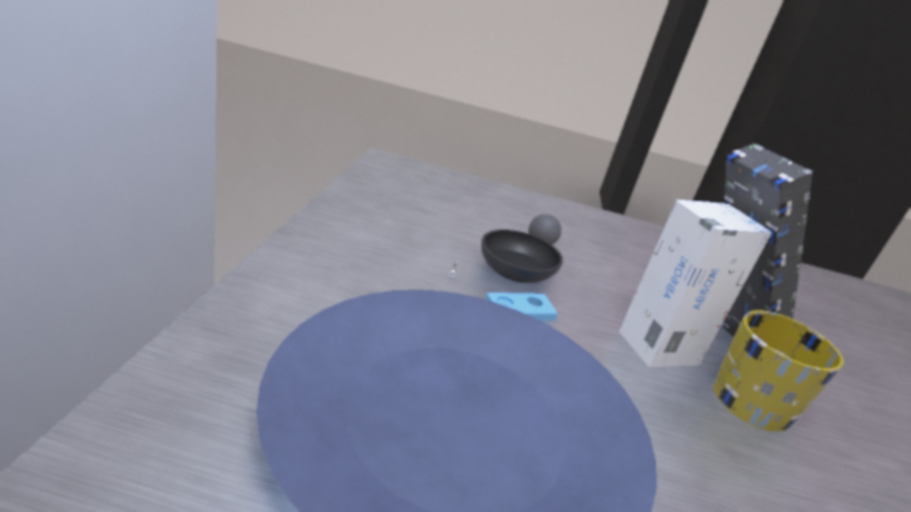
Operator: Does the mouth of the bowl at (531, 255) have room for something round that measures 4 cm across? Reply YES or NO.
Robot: YES.
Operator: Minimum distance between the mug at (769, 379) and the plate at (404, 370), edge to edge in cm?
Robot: 11
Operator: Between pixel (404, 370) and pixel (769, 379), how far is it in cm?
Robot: 29
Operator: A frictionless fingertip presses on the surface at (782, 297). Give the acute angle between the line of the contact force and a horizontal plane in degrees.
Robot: 0
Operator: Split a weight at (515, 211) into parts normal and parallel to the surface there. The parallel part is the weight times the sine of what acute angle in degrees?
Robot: 0
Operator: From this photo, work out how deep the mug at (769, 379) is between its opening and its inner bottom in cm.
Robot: 6
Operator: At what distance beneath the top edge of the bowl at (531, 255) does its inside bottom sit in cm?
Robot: 2
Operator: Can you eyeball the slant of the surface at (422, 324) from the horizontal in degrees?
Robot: 20
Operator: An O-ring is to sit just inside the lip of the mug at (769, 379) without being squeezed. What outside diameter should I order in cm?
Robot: 7
